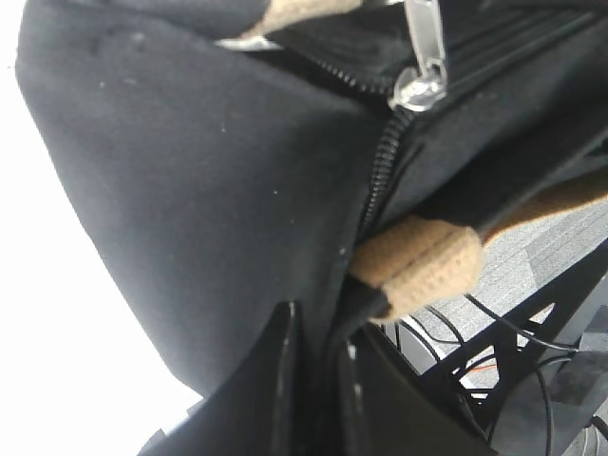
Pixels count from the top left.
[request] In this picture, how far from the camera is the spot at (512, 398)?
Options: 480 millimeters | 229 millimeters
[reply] 480 millimeters
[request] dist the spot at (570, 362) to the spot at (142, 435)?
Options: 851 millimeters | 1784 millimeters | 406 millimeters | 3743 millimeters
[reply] 406 millimeters
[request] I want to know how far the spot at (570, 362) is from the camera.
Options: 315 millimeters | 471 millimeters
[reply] 471 millimeters
